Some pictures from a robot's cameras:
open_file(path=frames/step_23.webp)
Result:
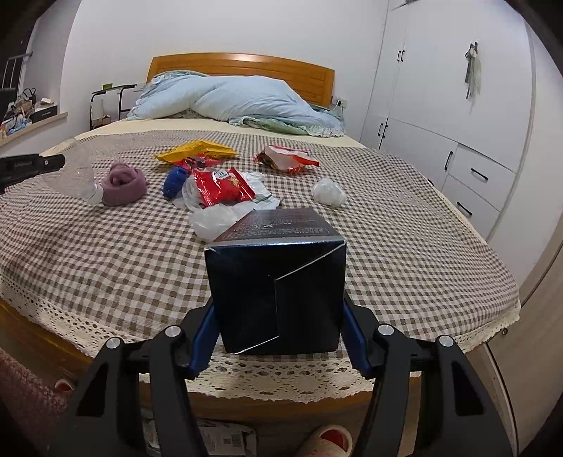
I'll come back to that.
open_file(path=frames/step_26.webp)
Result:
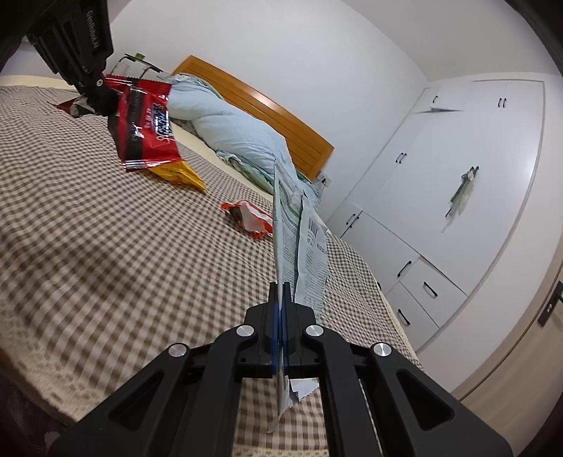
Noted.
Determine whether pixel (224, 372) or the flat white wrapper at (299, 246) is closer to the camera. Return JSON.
{"result": "pixel (224, 372)"}

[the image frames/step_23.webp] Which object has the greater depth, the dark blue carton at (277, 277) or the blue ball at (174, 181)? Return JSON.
{"result": "blue ball"}

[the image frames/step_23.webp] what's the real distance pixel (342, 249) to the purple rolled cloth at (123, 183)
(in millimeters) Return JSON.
{"result_mm": 309}

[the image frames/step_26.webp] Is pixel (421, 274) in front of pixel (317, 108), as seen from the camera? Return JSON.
{"result": true}

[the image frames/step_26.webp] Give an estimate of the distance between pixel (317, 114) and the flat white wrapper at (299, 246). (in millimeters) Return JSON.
{"result_mm": 2140}

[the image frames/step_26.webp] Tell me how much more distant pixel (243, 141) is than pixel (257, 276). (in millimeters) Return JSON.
{"result_mm": 737}

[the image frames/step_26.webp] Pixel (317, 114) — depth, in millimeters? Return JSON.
{"result_mm": 1888}

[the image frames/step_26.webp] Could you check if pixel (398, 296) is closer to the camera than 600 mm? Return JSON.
{"result": false}

